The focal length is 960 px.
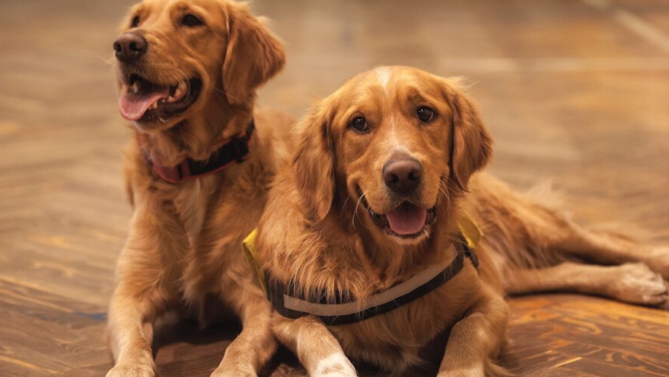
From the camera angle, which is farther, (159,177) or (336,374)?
(159,177)

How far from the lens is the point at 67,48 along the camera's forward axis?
8.17m

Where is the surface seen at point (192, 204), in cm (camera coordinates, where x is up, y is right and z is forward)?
(-5, -46, 310)

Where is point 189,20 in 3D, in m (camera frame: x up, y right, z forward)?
(0.55, -0.47, 3.10)

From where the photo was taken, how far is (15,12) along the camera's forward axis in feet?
32.1

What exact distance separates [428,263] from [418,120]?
42 cm

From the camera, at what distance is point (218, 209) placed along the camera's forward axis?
10.2ft

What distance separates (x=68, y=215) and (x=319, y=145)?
2.01 metres

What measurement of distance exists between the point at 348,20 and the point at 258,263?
668 centimetres

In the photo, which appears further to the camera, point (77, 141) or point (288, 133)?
point (77, 141)

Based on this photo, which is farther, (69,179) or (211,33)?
(69,179)

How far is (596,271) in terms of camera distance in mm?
3449

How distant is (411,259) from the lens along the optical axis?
277 centimetres

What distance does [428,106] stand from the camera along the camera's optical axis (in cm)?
270

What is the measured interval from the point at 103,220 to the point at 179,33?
151 cm

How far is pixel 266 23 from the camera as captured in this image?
3311mm

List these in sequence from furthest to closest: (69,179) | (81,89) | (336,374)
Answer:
(81,89), (69,179), (336,374)

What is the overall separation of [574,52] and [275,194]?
5.29m

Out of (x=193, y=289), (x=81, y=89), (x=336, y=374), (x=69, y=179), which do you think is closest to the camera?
(x=336, y=374)

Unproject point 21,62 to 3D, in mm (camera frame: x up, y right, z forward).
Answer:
(1008, -2510, 7684)

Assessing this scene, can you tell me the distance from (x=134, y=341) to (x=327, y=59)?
4835mm

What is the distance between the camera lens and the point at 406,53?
7.67 metres

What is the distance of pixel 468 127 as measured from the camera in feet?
9.18
